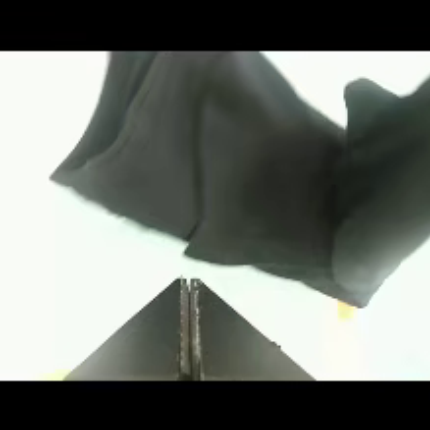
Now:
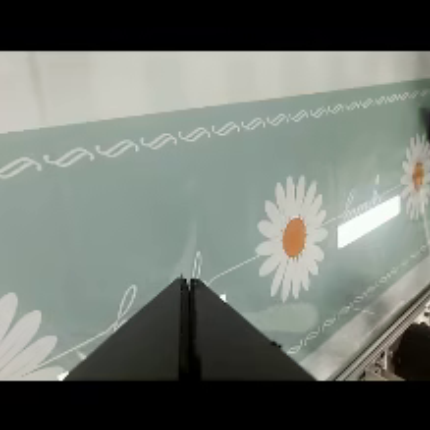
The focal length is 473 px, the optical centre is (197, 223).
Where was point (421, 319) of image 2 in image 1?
out of view
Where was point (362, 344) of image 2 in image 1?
out of view
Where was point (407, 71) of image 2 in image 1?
out of view
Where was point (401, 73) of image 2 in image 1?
out of view
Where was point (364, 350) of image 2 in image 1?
out of view
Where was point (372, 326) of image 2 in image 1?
out of view
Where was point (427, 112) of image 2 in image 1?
out of view
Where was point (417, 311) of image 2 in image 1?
out of view
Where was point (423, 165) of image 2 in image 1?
out of view
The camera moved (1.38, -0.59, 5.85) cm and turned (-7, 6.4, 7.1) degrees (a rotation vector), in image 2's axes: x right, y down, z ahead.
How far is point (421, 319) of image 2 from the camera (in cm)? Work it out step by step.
In image 1: out of view, so can't triangulate
Depth: about 69.0 cm
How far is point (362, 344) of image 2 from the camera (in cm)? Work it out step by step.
In image 1: out of view, so can't triangulate
Depth: about 56.7 cm
